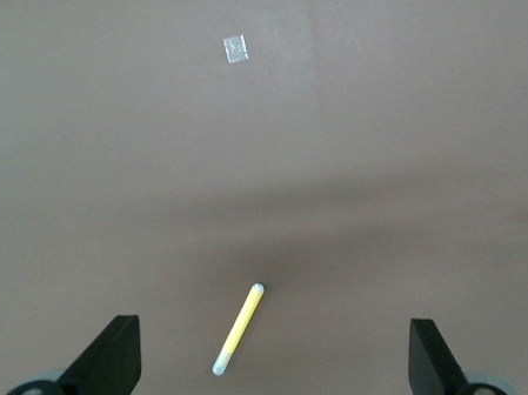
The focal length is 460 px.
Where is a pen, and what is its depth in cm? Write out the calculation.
Position in the image: (239, 328)
Edges: (216, 375), (261, 283)
Span in pixels = √((261 − 216)² + (375 − 283)²) = 102 px
Actual span ≈ 13.8 cm
Distance = focal length × actual span / span in pixels = 460 × 13.8 / 102 = 62.2 cm
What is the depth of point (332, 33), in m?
0.547
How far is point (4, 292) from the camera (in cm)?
58.0
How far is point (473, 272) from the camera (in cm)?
58.9
